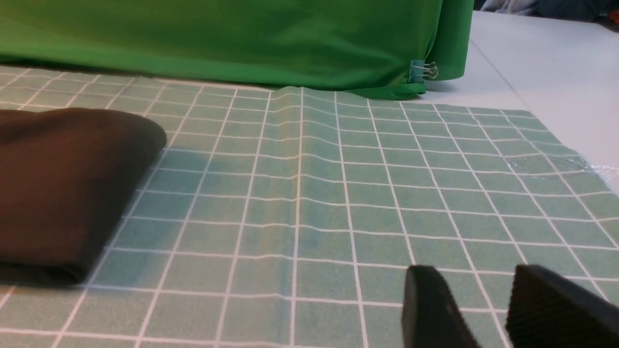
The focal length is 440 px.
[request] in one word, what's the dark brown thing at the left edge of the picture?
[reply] cloth
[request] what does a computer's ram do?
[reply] it temporarily holds the data and programs the computer is using so it can get at them quickly.
[request] nearer the camera? the point at (146, 306) or the clip located at (422, 72)
[reply] The point at (146, 306), by the look of it.
[request] How far is the point at (16, 181) from where the picture was taken? In centimetres, please. Round it.
[reply] Roughly 34 centimeters.
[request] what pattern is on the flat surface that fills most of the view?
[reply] a grid of pale lines
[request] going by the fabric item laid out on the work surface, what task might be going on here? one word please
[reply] folding
[request] What's the depth to the point at (241, 39)? In centimetres, please. Round it.
[reply] I'd say 64 centimeters.
